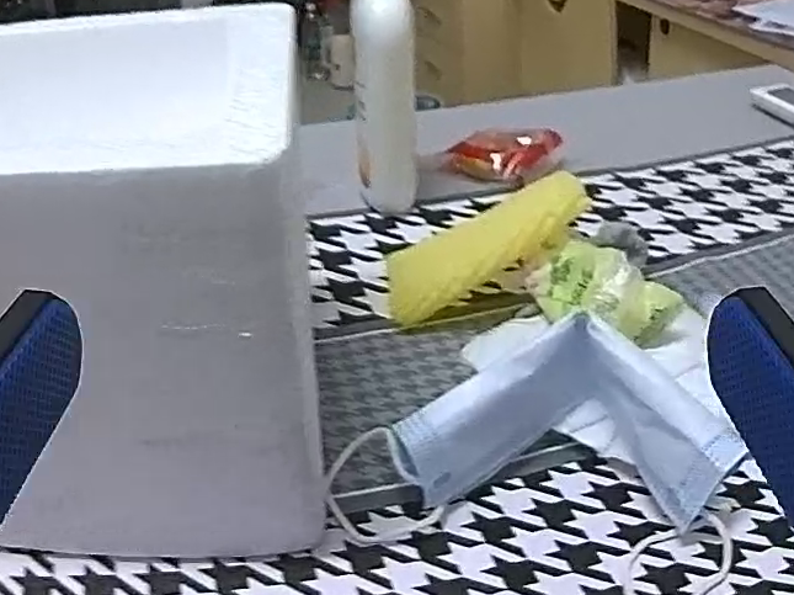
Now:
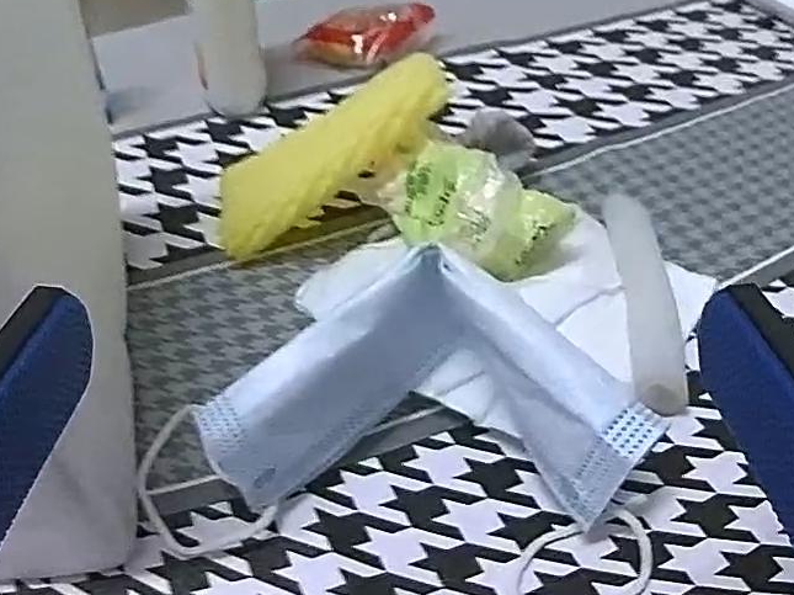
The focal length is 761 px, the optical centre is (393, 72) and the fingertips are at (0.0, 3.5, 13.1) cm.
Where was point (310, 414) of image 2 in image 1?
[486, 431]
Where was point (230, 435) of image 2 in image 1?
[425, 442]
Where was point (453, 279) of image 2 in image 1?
[597, 337]
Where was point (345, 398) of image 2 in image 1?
[510, 422]
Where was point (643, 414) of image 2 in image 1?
[732, 439]
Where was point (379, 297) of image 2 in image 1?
[542, 347]
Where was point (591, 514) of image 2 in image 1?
[687, 520]
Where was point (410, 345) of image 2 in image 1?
[555, 391]
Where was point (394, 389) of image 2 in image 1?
[538, 426]
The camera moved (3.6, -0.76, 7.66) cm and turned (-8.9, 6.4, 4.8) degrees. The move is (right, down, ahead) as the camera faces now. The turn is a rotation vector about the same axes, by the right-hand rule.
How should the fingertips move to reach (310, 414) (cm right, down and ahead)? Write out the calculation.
Same point in image 1: (486, 431)
Lens distortion: too large to triangulate
Estimated depth ≈ 19.9 cm
Right of the camera ≈ -2.3 cm
Down from the camera ≈ 9.7 cm
From the fingertips = (right, down, depth) - fingertips = (-2.3, 9.7, 19.9) - (0.0, 3.5, 13.1) = (-2.3, 6.2, 6.8) cm
Is that point where the fingertips would close? no
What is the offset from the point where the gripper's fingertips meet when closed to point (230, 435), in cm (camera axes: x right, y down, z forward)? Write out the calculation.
Same point in image 1: (425, 442)
Lens distortion: too large to triangulate
Estimated depth ≈ 18.5 cm
Right of the camera ≈ -4.4 cm
Down from the camera ≈ 9.8 cm
From the fingertips = (right, down, depth) - fingertips = (-4.4, 9.8, 18.5) - (0.0, 3.5, 13.1) = (-4.4, 6.3, 5.4) cm
Is that point where the fingertips would close? no
